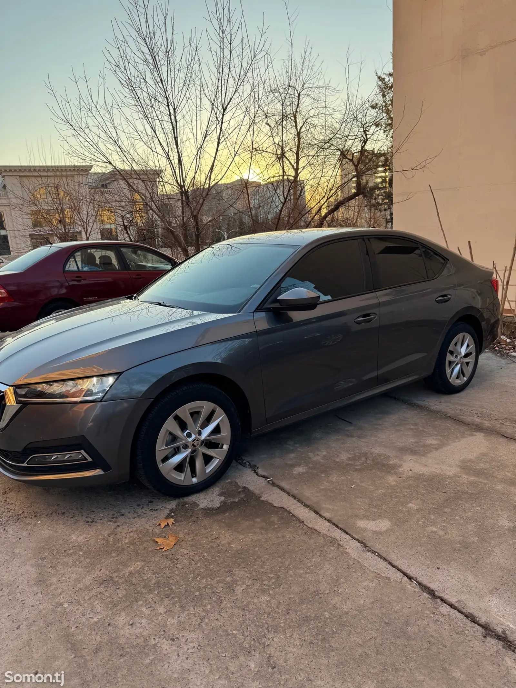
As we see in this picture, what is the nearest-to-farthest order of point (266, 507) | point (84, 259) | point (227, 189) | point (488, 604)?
point (488, 604)
point (266, 507)
point (84, 259)
point (227, 189)

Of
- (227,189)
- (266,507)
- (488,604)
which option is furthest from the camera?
(227,189)

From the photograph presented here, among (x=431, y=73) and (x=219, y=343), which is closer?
(x=219, y=343)

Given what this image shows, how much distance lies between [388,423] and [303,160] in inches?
283

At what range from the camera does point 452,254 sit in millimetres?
4645

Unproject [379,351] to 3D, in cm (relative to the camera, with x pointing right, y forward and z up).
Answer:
(96, 394, -6)

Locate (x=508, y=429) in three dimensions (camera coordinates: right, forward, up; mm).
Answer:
(1989, 3930, -676)

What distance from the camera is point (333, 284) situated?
12.3 ft

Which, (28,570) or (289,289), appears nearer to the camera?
(28,570)

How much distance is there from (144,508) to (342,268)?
2.25 m

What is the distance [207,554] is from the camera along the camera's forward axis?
2.56 m

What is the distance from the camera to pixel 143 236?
409 inches

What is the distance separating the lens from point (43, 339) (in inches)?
129

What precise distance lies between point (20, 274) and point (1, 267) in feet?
3.63

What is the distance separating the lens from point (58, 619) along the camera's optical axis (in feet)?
7.18

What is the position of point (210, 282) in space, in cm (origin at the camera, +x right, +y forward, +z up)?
(-37, 384, 48)

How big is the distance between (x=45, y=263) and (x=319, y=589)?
6395mm

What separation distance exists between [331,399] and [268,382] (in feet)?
2.10

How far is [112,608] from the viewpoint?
223 centimetres

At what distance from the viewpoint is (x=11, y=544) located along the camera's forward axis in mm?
2723

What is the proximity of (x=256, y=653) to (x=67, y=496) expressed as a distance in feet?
5.61

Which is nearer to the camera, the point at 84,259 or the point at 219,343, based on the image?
the point at 219,343

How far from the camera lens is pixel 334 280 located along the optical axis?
3.78m
